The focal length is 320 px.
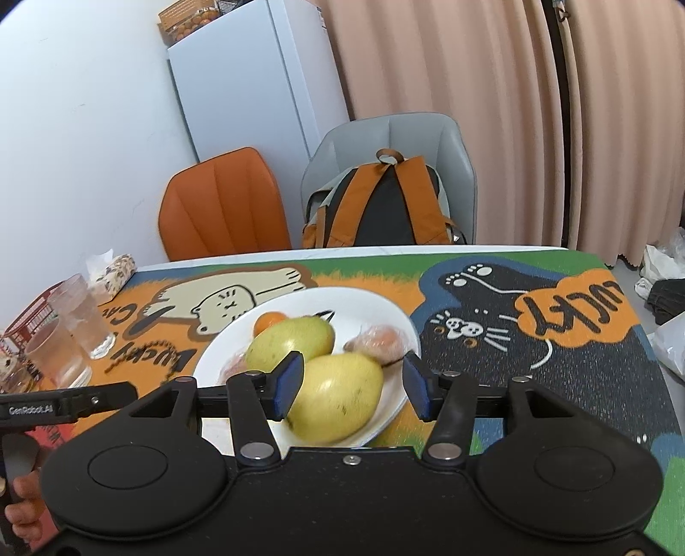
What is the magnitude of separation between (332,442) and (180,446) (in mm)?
159

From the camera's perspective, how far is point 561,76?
93.0cm

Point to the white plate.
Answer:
[402, 325]

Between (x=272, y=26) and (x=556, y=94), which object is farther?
(x=556, y=94)

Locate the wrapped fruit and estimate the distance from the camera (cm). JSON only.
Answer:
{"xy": [377, 340], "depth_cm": 22.8}

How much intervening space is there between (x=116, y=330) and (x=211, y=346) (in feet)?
1.023

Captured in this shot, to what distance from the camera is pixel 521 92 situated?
3.454 feet

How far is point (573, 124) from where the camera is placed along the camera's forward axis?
1.011m

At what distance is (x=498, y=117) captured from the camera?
3.759ft

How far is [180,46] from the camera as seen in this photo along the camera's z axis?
84.3 cm

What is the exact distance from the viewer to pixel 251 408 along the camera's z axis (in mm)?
73

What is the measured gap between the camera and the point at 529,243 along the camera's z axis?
4.677 ft

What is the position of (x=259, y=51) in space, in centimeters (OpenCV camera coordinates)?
(-31.0, -77.8, 83.6)

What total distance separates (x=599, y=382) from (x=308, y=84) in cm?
109.5

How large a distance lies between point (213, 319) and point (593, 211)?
1.604 meters

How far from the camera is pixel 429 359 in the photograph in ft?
0.911

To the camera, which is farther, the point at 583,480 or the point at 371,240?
the point at 371,240

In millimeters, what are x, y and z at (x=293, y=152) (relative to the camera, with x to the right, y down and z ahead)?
(-200, -450, 1031)

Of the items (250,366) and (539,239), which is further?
(539,239)
